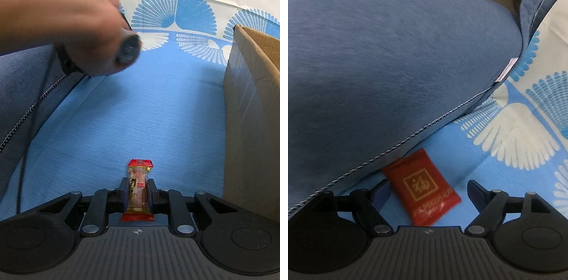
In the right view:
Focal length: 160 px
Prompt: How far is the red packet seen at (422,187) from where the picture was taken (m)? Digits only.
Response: 0.158

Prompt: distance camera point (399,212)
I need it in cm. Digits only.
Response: 14.8

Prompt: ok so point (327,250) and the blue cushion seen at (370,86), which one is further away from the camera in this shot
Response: blue cushion seen at (370,86)

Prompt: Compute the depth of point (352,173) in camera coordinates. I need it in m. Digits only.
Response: 0.127

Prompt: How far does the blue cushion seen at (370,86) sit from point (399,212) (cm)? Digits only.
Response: 12.5

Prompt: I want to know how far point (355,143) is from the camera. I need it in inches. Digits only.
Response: 3.9

